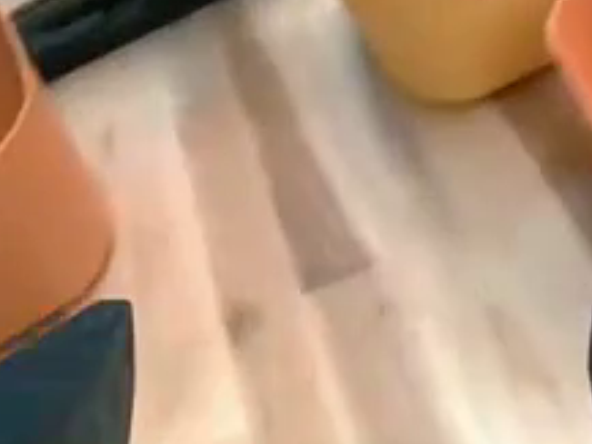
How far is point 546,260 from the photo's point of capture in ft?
1.343

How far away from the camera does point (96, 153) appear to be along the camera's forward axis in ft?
1.903

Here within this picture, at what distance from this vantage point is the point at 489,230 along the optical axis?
43.0cm

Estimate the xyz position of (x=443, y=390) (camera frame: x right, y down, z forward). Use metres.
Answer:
(0.063, 0.073, 0.386)

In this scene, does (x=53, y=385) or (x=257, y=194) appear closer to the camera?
(x=53, y=385)

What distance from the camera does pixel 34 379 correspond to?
0.267ft

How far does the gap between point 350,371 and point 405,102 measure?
174 mm

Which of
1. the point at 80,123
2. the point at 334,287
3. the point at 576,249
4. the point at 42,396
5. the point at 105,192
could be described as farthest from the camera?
the point at 80,123

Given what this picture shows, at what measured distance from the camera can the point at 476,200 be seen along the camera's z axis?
445 mm

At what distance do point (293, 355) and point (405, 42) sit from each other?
0.167 m

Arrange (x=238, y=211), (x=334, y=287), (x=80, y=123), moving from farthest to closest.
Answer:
(x=80, y=123) → (x=238, y=211) → (x=334, y=287)

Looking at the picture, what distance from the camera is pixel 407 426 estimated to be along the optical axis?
0.382 metres

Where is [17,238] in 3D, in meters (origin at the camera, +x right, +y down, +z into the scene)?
(-0.139, 0.008, 0.438)

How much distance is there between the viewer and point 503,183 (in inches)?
17.55

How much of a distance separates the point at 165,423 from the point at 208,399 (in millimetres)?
24

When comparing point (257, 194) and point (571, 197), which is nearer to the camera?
point (571, 197)

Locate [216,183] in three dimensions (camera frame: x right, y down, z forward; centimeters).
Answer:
(-4.7, -2.3, 52.1)

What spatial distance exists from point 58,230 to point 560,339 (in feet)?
0.834

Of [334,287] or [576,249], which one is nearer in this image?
[576,249]

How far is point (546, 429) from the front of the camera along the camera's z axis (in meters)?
0.359

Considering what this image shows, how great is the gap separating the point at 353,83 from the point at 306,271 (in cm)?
13.8

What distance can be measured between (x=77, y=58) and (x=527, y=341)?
41.3 cm

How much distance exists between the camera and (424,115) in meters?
0.496
